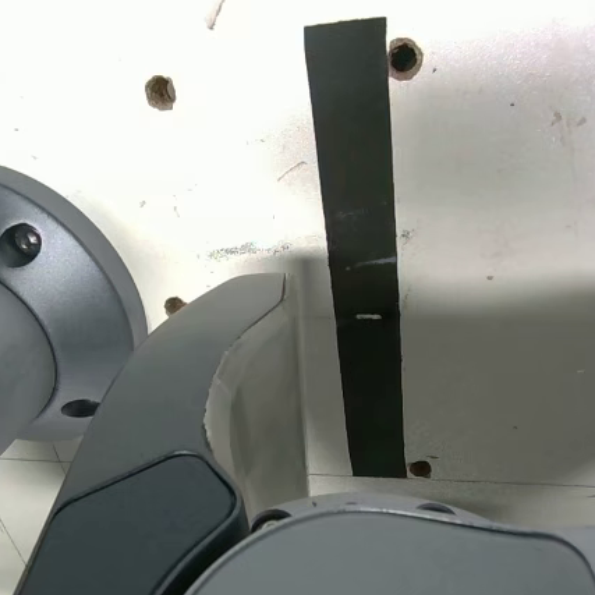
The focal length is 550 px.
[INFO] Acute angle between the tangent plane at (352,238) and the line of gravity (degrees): 90
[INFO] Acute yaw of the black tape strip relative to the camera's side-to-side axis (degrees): 83
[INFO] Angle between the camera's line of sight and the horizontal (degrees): 61
